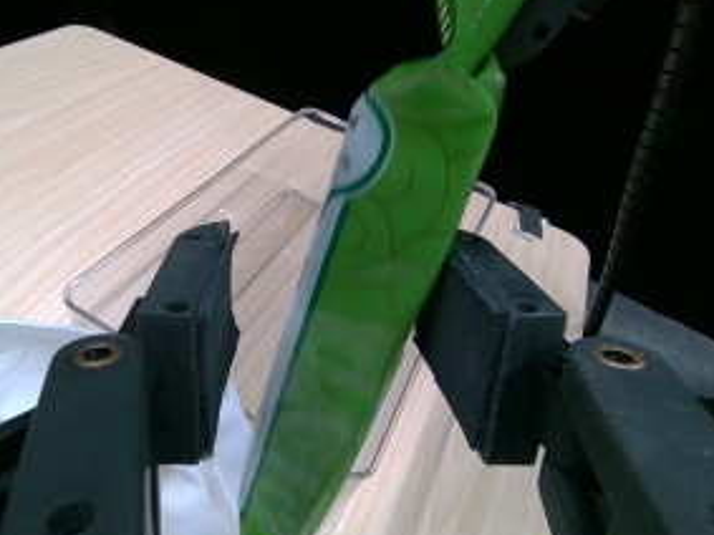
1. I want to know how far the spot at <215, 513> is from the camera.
approx. 20 centimeters
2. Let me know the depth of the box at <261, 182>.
approx. 46 centimeters
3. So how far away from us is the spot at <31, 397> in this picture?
approx. 20 centimeters
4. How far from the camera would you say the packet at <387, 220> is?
approx. 10 centimeters
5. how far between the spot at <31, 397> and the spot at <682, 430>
approx. 22 centimeters
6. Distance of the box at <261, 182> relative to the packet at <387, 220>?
approx. 37 centimeters
